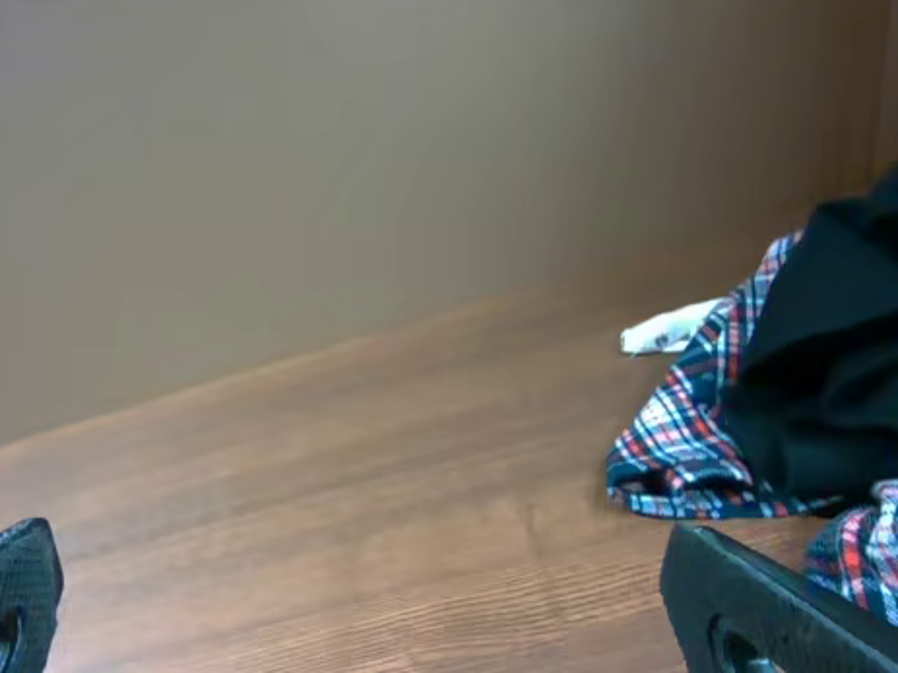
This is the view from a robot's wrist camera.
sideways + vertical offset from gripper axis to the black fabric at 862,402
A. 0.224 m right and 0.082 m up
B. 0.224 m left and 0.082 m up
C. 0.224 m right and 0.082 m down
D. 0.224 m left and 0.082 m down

C. 0.224 m right and 0.082 m down

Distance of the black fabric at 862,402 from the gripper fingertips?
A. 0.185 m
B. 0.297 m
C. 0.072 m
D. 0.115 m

B. 0.297 m

